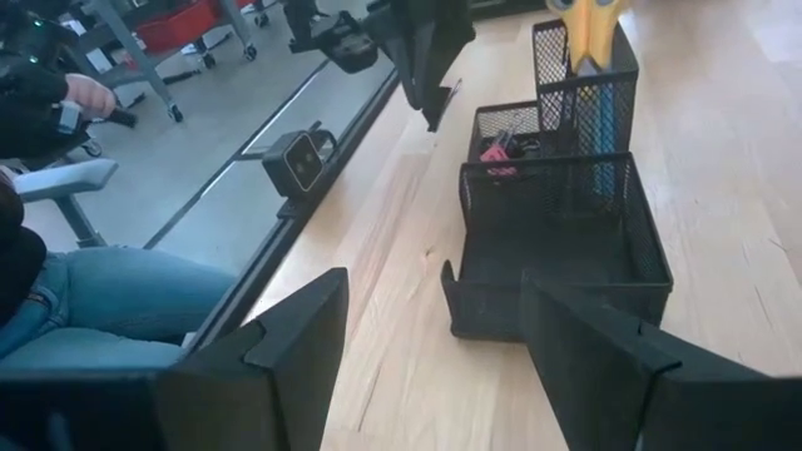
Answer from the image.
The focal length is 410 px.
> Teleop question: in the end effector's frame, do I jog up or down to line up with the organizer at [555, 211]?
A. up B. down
B.
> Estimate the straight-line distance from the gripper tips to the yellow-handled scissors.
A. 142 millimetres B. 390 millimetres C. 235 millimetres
C.
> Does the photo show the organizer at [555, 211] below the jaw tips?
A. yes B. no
B.
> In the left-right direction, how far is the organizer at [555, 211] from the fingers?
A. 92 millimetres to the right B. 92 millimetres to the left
A.
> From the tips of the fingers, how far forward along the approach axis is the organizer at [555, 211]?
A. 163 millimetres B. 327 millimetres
A.
